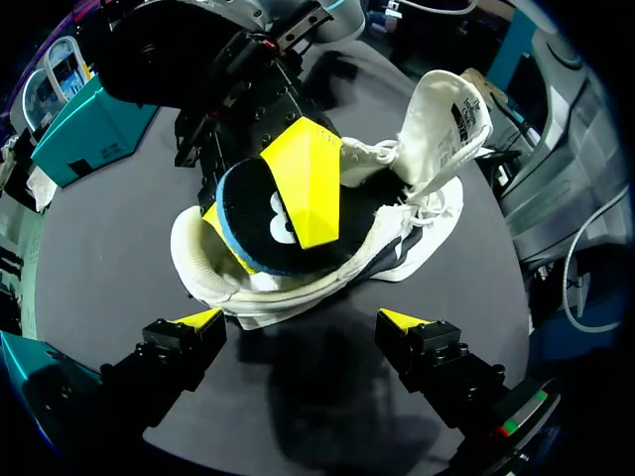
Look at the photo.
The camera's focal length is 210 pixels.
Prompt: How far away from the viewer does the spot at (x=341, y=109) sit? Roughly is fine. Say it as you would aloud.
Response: Thirty centimetres

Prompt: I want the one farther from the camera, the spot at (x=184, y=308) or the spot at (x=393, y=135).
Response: The spot at (x=393, y=135)

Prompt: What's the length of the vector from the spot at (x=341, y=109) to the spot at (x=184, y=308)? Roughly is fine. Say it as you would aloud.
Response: Thirty-six centimetres

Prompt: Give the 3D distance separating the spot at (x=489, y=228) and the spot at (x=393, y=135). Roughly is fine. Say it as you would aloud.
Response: Twenty-one centimetres

